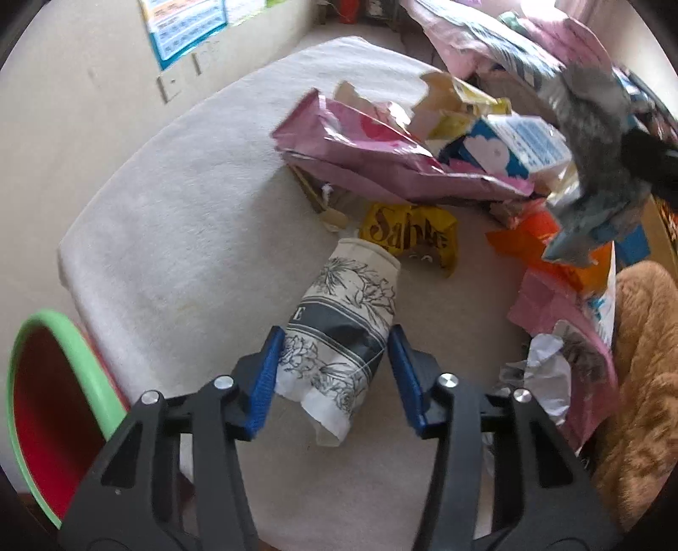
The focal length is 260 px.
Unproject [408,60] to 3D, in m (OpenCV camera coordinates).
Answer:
(0.112, -0.326, 0.305)

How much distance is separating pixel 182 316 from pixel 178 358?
0.027 meters

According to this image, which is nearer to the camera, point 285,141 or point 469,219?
point 285,141

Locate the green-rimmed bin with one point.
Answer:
[63,381]

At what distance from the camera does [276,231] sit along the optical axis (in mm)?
172

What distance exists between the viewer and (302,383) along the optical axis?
3.77 inches

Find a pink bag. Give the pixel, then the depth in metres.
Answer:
(381, 156), 0.116 metres

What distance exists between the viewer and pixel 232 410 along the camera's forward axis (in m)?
0.067

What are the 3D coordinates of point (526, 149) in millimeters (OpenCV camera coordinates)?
(123, -76, 124)

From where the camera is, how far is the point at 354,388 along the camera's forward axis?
97 mm

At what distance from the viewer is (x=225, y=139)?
0.681ft

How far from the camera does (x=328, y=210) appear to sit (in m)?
0.165

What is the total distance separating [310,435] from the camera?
0.409ft

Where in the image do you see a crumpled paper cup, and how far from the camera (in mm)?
[343, 331], 105 mm

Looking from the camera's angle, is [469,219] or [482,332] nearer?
[482,332]

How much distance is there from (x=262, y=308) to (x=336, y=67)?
321mm

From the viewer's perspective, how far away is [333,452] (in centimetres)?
12.1

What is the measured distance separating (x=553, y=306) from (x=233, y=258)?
0.213m

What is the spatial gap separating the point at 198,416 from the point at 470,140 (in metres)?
0.202

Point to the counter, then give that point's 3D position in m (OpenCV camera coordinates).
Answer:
(169, 233), at (-0.127, -0.025, 0.167)

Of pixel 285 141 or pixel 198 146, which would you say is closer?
pixel 285 141

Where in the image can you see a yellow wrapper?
(411, 233)
